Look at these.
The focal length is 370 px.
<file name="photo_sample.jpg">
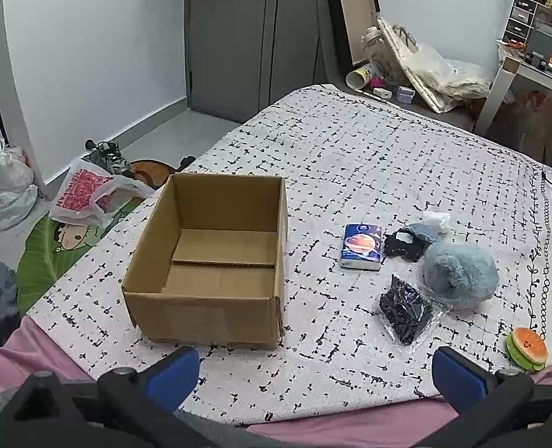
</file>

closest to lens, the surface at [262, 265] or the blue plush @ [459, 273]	The blue plush @ [459, 273].
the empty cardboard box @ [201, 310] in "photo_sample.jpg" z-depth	34.1 cm.
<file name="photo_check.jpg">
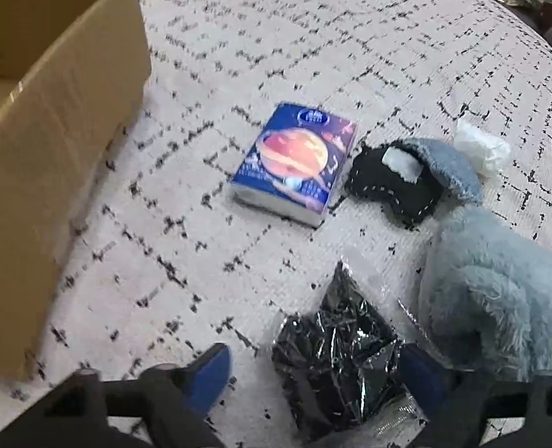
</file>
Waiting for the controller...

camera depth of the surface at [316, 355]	14.2 cm.
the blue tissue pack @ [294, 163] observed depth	20.0 cm.
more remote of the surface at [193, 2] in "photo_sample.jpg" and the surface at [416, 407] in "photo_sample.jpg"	The surface at [193, 2] in "photo_sample.jpg".
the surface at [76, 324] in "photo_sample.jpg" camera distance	39.8 cm.
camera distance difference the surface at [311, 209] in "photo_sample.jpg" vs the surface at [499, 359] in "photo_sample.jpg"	21.3 cm.
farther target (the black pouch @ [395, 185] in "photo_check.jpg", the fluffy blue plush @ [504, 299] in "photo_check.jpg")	The black pouch.
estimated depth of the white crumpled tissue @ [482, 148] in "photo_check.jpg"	21.7 cm.
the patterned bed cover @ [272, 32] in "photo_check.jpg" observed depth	28.2 cm.
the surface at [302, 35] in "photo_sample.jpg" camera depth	141.4 cm.
